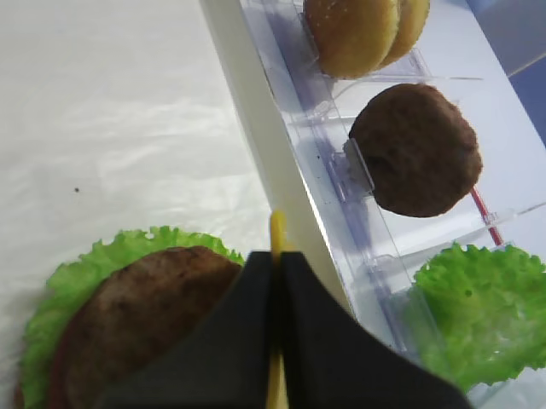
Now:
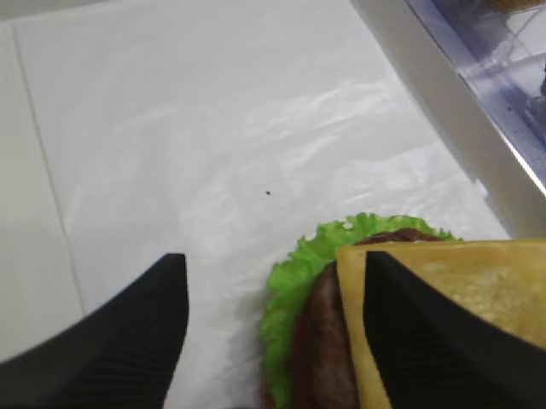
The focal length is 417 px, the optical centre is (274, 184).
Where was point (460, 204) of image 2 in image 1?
[259, 230]
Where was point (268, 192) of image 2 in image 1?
[76, 190]
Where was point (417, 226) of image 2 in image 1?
[214, 244]
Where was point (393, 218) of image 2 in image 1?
[194, 235]
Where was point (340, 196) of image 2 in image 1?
[153, 206]
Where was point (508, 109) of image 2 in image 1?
[317, 157]
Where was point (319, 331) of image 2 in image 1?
[87, 333]
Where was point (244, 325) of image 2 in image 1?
[13, 322]
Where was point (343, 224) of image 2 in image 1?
[145, 234]
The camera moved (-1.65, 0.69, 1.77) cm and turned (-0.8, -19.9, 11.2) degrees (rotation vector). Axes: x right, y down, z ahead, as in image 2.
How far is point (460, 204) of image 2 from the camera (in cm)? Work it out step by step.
In image 1: (259, 230)
Lens distortion: small
Corrected for the turn = (259, 230) rotated by (0.8, 19.9, -11.2) degrees = (417, 214)
Parallax in x = 417 - 460 = -43 px
Pixels from centre = 417 - 274 = 143 px
Depth = (focal length * move right - pixels from centre * move ahead) / parallax = (417 * (-1.65) - 143 * 1.77) / (-43) = (-688.05 - 253.11) / (-43) = -941.16 / (-43) = 21.9 cm
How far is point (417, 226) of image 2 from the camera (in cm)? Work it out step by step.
In image 1: (214, 244)
Lens distortion: small
Corrected for the turn = (214, 244) rotated by (0.8, 19.9, -11.2) degrees = (372, 235)
Parallax in x = 372 - 417 = -45 px
Pixels from centre = 372 - 274 = 98 px
Depth = (focal length * move right - pixels from centre * move ahead) / parallax = (417 * (-1.65) - 98 * 1.77) / (-45) = (-688.05 - 173.46) / (-45) = -861.51 / (-45) = 19.1 cm
